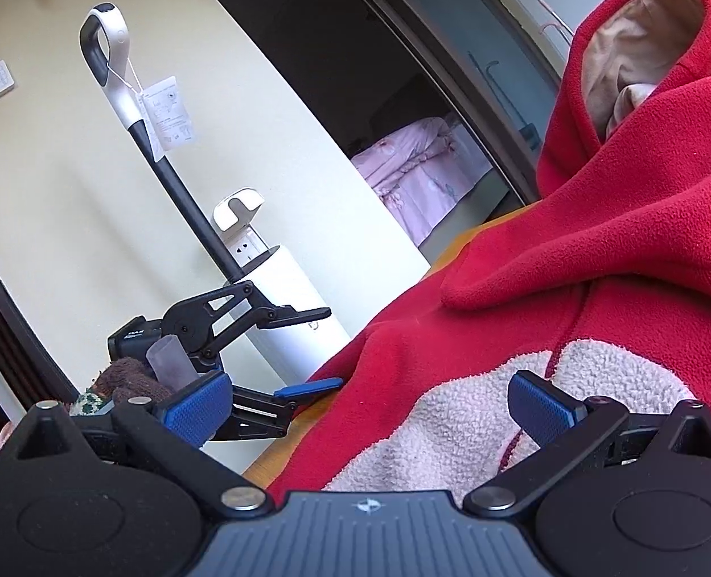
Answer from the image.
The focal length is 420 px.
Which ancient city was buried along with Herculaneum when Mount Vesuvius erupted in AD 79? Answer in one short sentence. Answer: The city of Pompeii was buried in that eruption.
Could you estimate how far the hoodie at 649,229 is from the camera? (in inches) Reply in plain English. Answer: In this image, the depth of the hoodie at 649,229 is roughly 6.8 inches.
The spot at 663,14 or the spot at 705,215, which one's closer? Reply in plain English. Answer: From the camera's viewpoint, the closer of the spot at 705,215 and the spot at 663,14 is the spot at 705,215.
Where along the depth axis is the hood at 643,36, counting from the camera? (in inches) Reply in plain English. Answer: From the viewpoint of this photo, the hood at 643,36 is 9.2 inches away.
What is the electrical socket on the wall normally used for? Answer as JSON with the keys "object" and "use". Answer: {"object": "electrical socket", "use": "supplying power to plugged-in devices"}
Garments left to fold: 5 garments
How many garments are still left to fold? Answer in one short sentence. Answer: There are 5 garments left to fold.
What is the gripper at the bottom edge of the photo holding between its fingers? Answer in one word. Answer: Nothing
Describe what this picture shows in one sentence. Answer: A red hooded garment with a pale fleecy section lies on a wooden surface between two black grippers with blue pads, with a pale wall and a doorway showing pink bedding behind.
